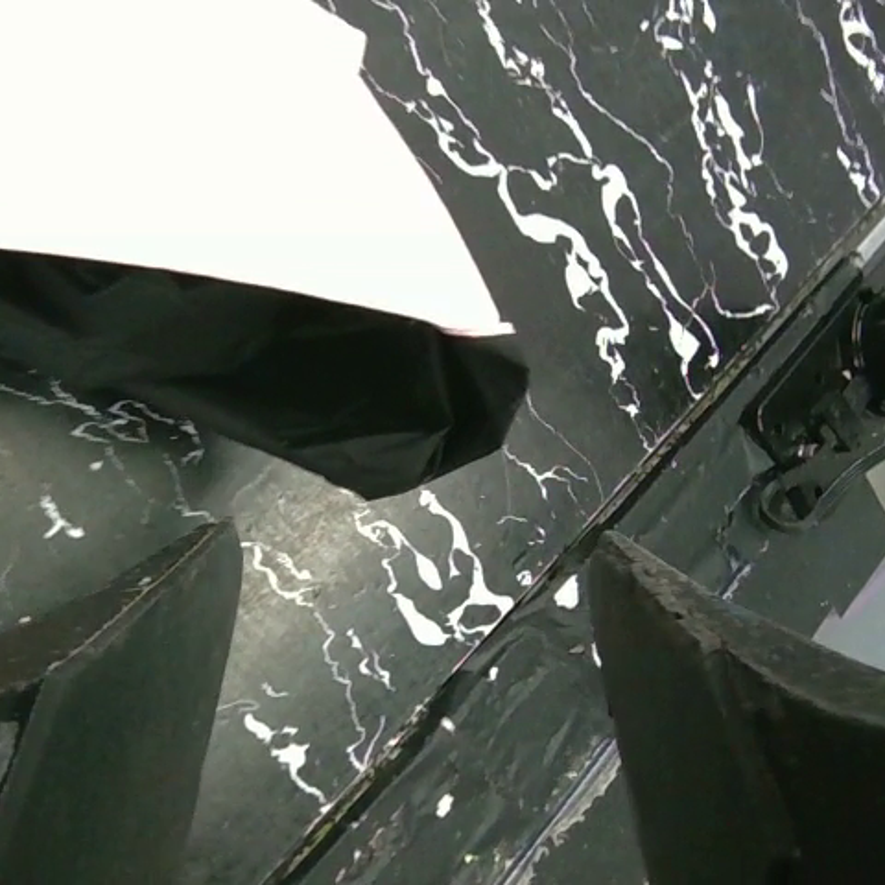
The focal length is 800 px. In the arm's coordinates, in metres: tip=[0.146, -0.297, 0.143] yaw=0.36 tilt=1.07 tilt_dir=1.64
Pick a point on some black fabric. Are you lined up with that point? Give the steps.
Black fabric: pixel (340, 386)
Going straight down, the gripper lands at: (232, 546)
Gap right in the image ≈ 0.000 m
Gap up in the image ≈ 0.037 m
Image right, in the arm's axes = (cos(yaw), sin(yaw)) = (cos(0.36), sin(0.36)) = (0.936, 0.352)
Image up, in the arm's axes = (-sin(yaw), cos(yaw)) = (-0.352, 0.936)
Move = gap right · image right + gap up · image up = 0.000 · (0.936, 0.352) + 0.037 · (-0.352, 0.936) = (-0.013, 0.035) m
New position = tip + move = (0.146, -0.297) + (-0.013, 0.035) = (0.133, -0.262) m
Distance to move = √((-0.013)² + 0.035²) = 0.037 m
Lined up (within 0.02 m)? 0.037 ≥ 0.02, so no
